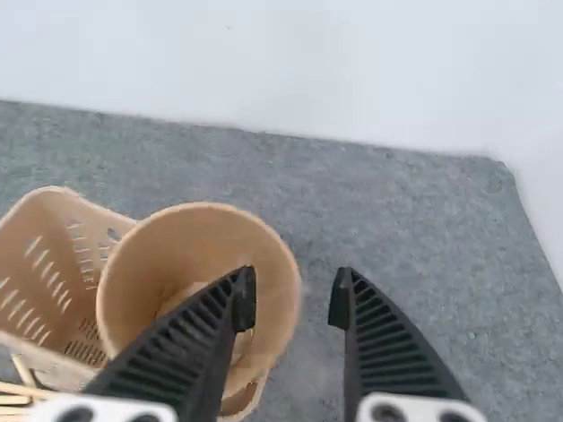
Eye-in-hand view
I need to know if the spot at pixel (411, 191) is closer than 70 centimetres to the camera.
Yes.

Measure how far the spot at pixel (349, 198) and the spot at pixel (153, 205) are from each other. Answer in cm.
Around 21.0 centimetres.

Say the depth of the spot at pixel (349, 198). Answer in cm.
Around 45.7 centimetres.

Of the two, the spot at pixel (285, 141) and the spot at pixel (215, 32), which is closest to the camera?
The spot at pixel (215, 32).

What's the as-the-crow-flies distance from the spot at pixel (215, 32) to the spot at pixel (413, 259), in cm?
Around 29.8 centimetres.

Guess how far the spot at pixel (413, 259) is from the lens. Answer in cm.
Around 43.1 centimetres.

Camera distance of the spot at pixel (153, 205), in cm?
Around 40.3 centimetres.

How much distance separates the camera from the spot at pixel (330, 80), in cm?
Around 42.5 centimetres.

